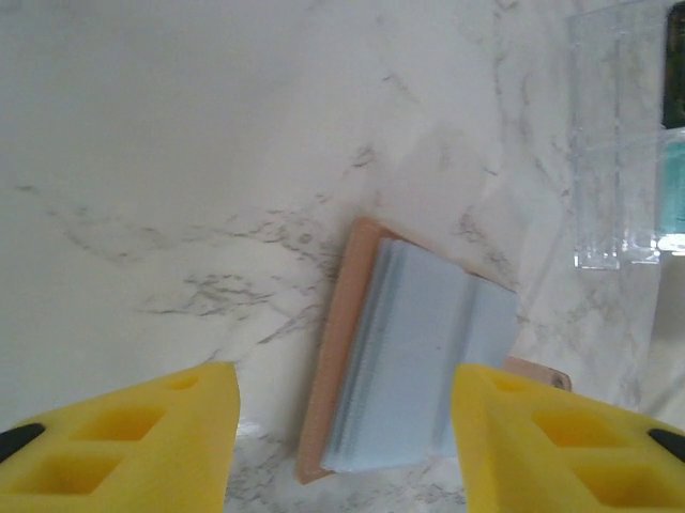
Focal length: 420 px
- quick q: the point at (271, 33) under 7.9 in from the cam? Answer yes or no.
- yes
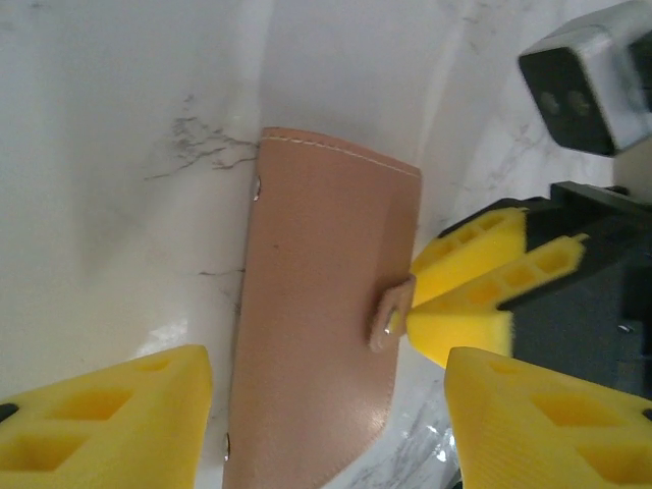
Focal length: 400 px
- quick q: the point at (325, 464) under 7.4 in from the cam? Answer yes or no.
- yes
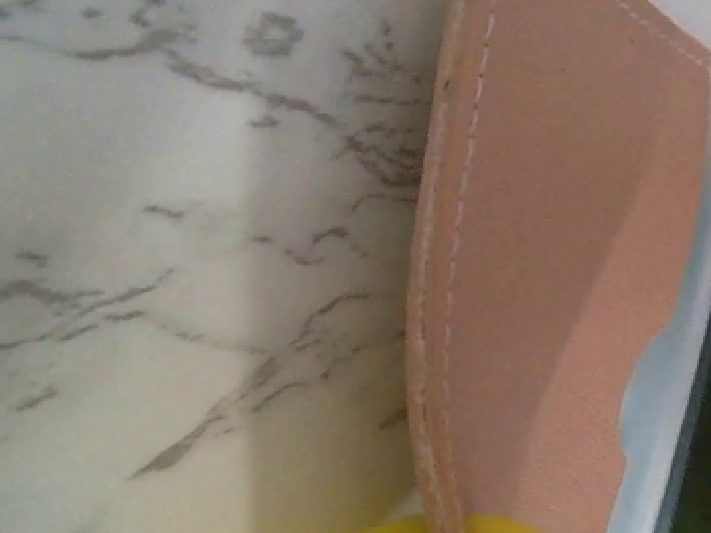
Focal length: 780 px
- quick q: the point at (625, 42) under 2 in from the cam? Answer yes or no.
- no
